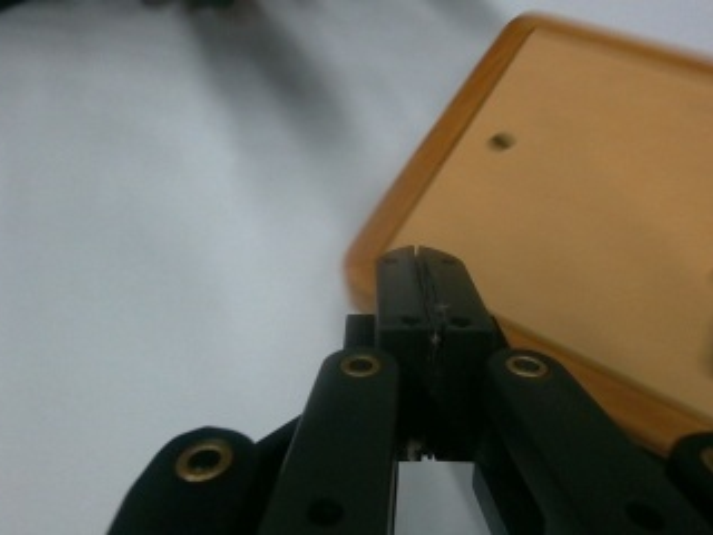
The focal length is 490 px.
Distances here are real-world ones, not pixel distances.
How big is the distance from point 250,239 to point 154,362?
0.151 ft

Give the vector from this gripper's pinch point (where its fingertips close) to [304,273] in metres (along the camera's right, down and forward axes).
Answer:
(-0.027, -0.005, 0.035)

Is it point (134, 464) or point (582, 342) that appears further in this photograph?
point (134, 464)

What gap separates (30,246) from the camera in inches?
6.32

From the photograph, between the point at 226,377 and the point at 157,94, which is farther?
the point at 157,94

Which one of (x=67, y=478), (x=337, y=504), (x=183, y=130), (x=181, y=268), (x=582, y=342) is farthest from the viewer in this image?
(x=183, y=130)

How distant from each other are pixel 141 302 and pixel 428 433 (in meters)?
0.105

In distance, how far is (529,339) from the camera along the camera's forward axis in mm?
96

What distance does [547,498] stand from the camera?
0.051 meters

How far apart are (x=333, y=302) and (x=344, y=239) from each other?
22 mm

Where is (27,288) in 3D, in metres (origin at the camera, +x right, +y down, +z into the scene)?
(-0.102, 0.007, 0.152)

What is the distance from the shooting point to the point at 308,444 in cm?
5.5

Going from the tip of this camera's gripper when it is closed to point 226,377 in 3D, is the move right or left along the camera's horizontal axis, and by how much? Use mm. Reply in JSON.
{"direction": "left", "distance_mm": 47}

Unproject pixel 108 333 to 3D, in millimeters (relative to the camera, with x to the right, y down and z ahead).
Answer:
(-72, 19, 142)

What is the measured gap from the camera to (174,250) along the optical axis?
155 mm

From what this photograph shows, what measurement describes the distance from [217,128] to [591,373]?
0.151 meters

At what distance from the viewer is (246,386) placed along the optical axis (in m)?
0.131

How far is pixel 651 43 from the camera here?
0.607 feet

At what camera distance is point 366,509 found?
1.83 inches

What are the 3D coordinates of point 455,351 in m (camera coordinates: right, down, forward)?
(0.015, 0.013, 0.073)

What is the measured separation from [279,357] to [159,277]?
0.048 m

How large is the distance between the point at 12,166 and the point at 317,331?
0.135 meters

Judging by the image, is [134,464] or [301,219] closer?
[134,464]

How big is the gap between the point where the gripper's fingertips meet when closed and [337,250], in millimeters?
43

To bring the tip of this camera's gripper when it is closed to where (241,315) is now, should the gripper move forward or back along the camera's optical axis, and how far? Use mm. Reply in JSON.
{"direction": "forward", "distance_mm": 29}

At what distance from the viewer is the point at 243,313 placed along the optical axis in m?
0.142

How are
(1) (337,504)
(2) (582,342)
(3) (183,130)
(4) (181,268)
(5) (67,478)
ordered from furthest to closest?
1. (3) (183,130)
2. (4) (181,268)
3. (5) (67,478)
4. (2) (582,342)
5. (1) (337,504)
